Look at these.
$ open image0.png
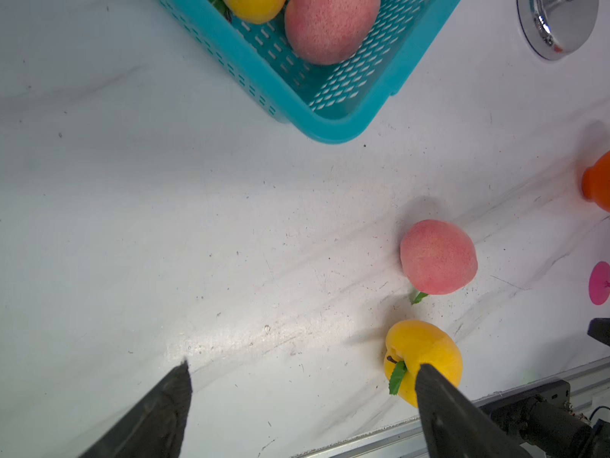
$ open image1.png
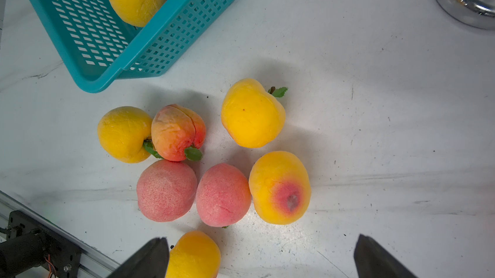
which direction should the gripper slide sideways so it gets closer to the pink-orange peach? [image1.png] left
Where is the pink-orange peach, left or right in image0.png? right
